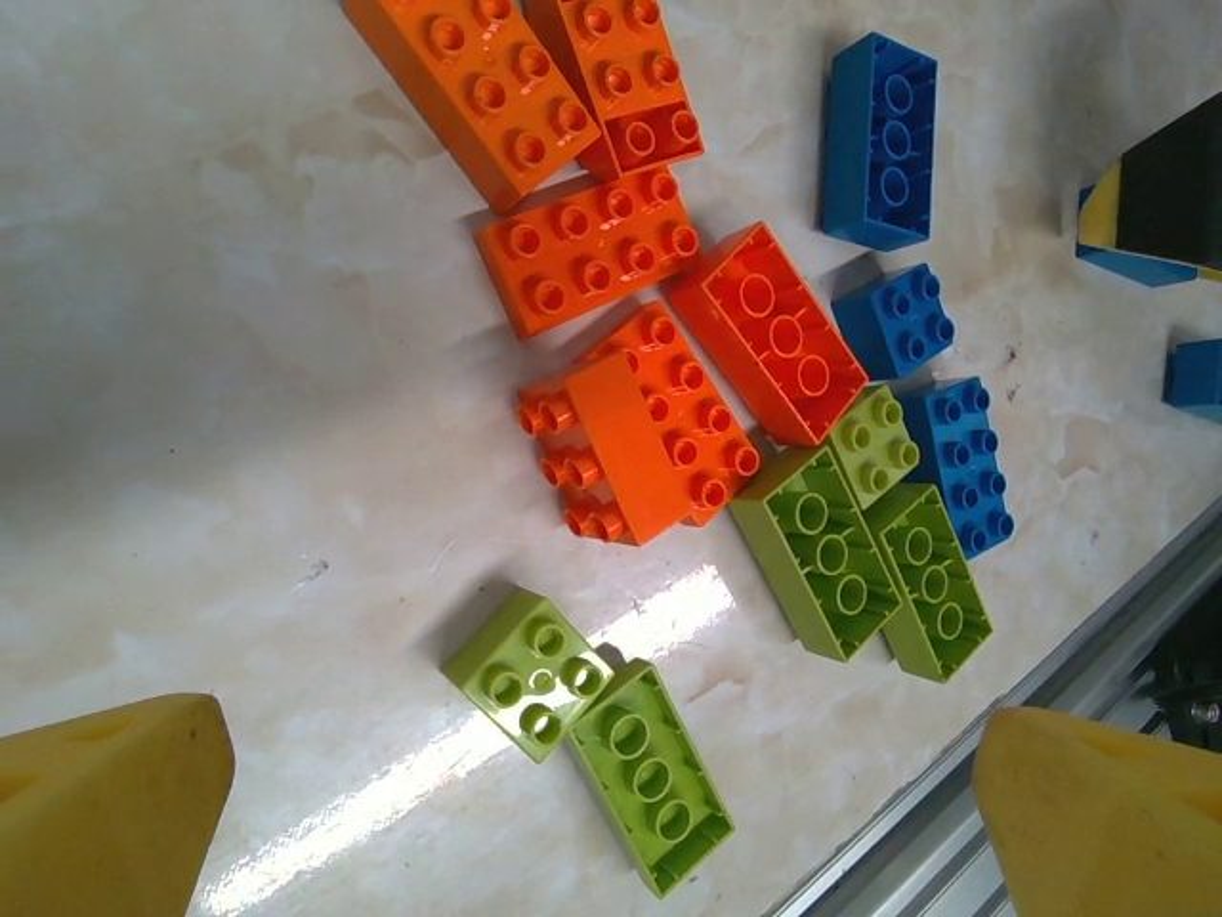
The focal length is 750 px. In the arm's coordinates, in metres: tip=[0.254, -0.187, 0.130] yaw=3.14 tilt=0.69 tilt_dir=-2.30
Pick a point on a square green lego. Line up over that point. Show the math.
Square green lego: at (527, 669)
Spot straight below the gripper: (388, 610)
Error right in the picture: about 0.031 m
Error up in the picture: about -0.014 m
Picture right, in the arm's axes = (cos(yaw), sin(yaw)) = (cos(3.14), sin(3.14)) = (-1.000, 0.002)
Picture up, in the arm's axes = (-sin(yaw), cos(yaw)) = (-0.002, -1.000)
Move = error right * picture right + error up * picture up = 0.031 * (-1.000, 0.002) + (-0.014) * (-0.002, -1.000) = (-0.031, 0.014) m
Goal = tip + move = (0.254, -0.187) + (-0.031, 0.014) = (0.223, -0.173) m
Length of the move = sqrt((-0.031)^2 + 0.014^2) = 0.034 m
Lined up before the move (within 0.02 m)? 0.034 >= 0.02, so no
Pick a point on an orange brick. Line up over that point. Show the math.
Orange brick: at (562, 258)
Spot straight below the gripper: (388, 610)
Error right in the picture: about 0.043 m
Error up in the picture: about 0.096 m
Picture right, in the arm's axes = (cos(yaw), sin(yaw)) = (cos(3.14), sin(3.14)) = (-1.000, 0.002)
Picture up, in the arm's axes = (-sin(yaw), cos(yaw)) = (-0.002, -1.000)
Move = error right * picture right + error up * picture up = 0.043 * (-1.000, 0.002) + 0.096 * (-0.002, -1.000) = (-0.043, -0.096) m
Goal = tip + move = (0.254, -0.187) + (-0.043, -0.096) = (0.211, -0.283) m
Length of the move = sqrt((-0.043)^2 + (-0.096)^2) = 0.105 m
Lined up before the move (within 0.02 m)? 0.105 >= 0.02, so no
